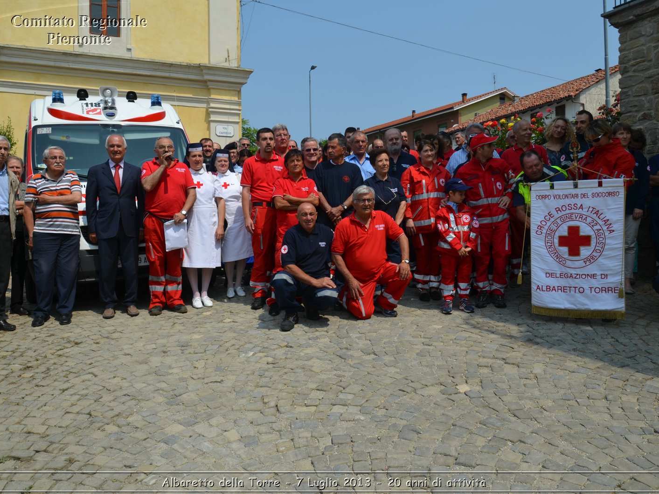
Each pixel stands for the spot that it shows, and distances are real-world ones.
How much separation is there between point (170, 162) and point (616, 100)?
7.43 m

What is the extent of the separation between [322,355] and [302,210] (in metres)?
1.82

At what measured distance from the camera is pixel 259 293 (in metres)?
7.23

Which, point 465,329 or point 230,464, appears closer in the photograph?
point 230,464

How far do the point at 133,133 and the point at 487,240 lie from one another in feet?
17.0

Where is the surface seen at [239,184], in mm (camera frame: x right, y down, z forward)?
(-1268, -881, 7848)

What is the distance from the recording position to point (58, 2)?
1733 cm

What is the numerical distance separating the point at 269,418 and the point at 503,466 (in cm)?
165

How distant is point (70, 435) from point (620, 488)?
3.52 meters

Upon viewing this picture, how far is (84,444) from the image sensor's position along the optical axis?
3.75m

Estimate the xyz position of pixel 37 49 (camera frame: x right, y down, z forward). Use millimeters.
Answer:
(-8839, -5980, 16734)

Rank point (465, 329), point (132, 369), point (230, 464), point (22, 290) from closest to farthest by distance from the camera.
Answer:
point (230, 464), point (132, 369), point (465, 329), point (22, 290)

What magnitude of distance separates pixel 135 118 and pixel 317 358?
195 inches

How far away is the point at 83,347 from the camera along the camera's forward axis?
225 inches

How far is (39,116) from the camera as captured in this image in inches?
304

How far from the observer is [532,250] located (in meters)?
6.50

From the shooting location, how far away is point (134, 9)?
18.5 m

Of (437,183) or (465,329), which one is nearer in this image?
(465,329)

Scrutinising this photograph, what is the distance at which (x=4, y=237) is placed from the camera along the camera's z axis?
6400mm

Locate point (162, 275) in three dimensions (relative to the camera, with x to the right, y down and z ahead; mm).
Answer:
(-2119, 364, 7028)

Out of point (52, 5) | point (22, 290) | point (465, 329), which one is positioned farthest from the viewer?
point (52, 5)

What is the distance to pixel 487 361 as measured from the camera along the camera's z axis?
503 centimetres

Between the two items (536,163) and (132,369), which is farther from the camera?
(536,163)
